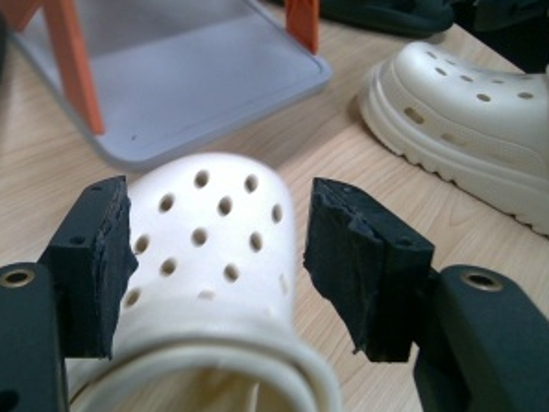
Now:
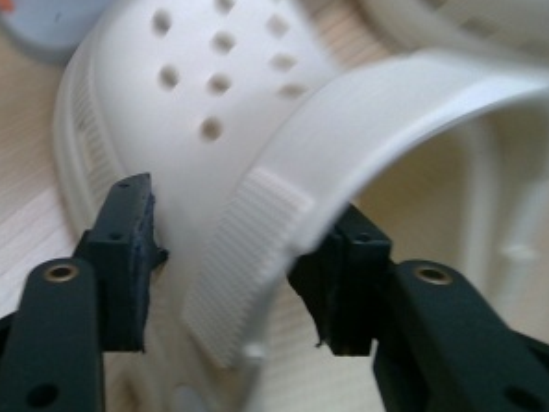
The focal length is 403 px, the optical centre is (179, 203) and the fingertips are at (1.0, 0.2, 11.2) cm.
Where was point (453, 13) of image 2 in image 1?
[432, 128]
